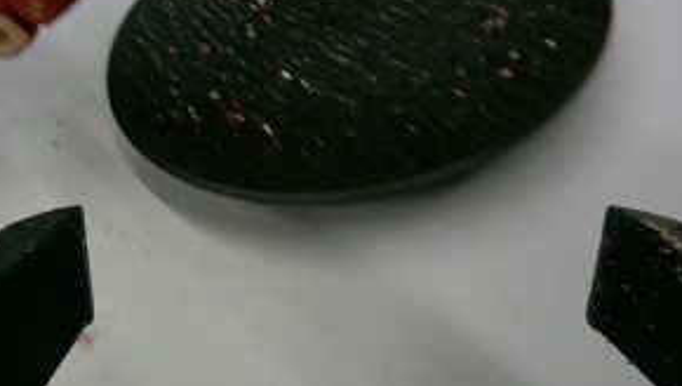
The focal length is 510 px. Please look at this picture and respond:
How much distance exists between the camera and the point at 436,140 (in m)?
0.170

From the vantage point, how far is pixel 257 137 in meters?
0.190

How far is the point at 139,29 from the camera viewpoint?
235 mm

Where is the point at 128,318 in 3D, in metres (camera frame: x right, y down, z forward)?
(-0.072, 0.043, 0.168)

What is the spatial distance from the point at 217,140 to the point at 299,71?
50 mm

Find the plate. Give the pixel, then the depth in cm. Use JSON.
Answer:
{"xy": [358, 45], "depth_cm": 21.9}

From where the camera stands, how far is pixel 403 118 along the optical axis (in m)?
0.185

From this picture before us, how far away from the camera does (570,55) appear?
18.1 centimetres

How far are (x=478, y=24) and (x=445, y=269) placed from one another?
0.105 metres

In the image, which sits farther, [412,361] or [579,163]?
[579,163]

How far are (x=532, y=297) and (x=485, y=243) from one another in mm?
21

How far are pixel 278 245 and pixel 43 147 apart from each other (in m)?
0.134

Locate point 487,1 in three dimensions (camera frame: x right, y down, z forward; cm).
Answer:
(6.0, -8.0, 21.6)

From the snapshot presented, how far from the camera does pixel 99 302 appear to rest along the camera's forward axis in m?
0.173

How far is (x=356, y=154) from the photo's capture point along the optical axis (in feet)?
0.570

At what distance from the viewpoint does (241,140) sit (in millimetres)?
188

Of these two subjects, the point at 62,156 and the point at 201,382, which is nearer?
the point at 201,382

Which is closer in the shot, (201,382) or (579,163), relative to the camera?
(201,382)
